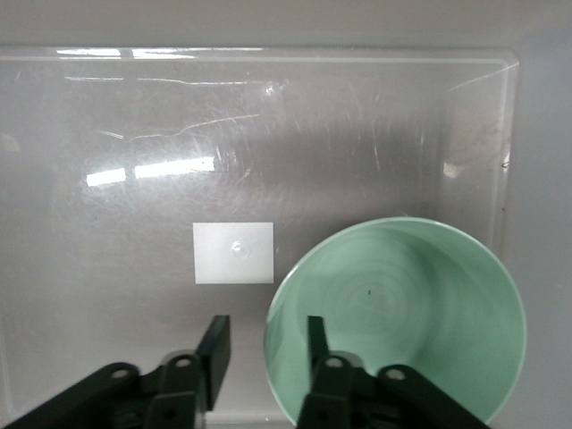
Estimate how far the point at 455,151 lies from the point at 208,239 in the physical scene. A rough figure will do. Use a full sentence. Answer: As the crow flies, the point at 208,239 to the point at 455,151 is 15 centimeters.
Is a white square label visible? Reply YES or NO. Answer: YES.
At which pixel can you see the bowl, and how far away, in centimetres? Answer: 402,323, 21 centimeters
